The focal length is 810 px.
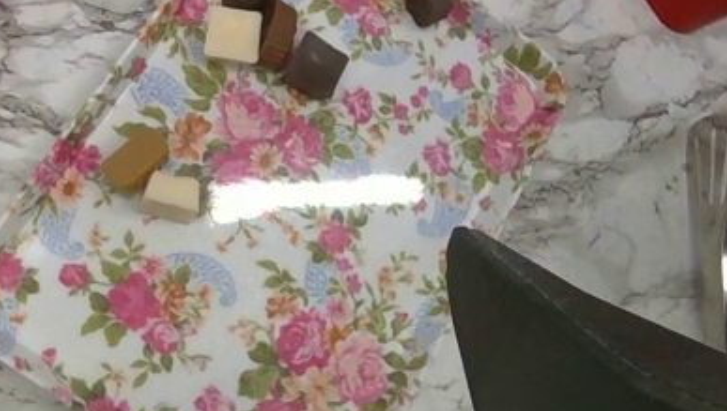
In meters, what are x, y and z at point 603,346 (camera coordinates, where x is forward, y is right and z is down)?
(0.096, 0.026, 0.015)

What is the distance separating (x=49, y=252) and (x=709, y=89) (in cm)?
41.5

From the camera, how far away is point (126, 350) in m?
0.38

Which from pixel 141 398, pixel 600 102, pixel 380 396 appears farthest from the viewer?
pixel 600 102

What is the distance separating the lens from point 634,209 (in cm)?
50.9

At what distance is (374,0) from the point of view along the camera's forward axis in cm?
45.2

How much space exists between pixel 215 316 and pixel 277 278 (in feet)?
0.12

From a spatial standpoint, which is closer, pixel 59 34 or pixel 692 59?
pixel 59 34

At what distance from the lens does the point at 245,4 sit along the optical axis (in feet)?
1.34

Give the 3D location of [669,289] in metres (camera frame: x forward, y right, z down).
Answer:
(0.511, 0.176, 0.048)

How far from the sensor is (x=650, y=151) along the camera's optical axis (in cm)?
52.0

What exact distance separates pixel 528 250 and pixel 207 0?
225 mm

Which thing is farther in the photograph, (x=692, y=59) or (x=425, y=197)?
(x=692, y=59)

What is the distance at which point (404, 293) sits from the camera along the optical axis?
43.7 cm

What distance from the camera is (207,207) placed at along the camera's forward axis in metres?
0.40

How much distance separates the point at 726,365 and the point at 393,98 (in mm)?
364

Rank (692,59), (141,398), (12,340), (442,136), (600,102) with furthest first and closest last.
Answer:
(692,59) → (600,102) → (442,136) → (141,398) → (12,340)

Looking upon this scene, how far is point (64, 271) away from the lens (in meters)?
0.37

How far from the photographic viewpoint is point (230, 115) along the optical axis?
0.41 m

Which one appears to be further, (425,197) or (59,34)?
(425,197)

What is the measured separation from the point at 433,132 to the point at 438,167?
0.02 metres

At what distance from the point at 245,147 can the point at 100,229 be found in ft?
0.28

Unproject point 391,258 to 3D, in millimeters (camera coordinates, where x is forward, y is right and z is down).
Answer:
(437, 13, 27)
